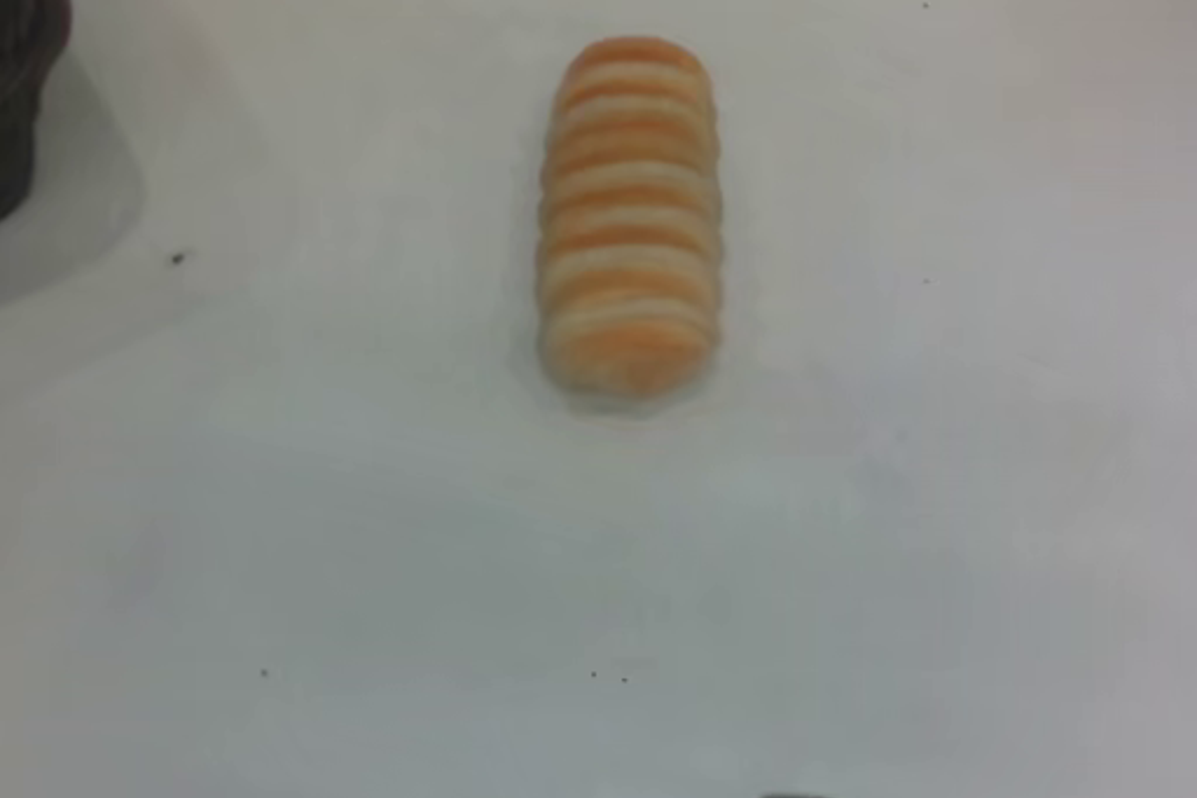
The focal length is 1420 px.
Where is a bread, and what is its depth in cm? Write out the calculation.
Pixel: (630, 218)
Endpoints: (538, 218), (721, 218)
Size in pixels = 721 - 538 = 183 px
True size ≈ 6.3 cm
Depth = focal length × true size / size in pixels = 1420 × 6.3 / 183 = 48.9 cm
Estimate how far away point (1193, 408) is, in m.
0.488
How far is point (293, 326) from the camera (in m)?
0.517
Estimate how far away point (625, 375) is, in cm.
47.1
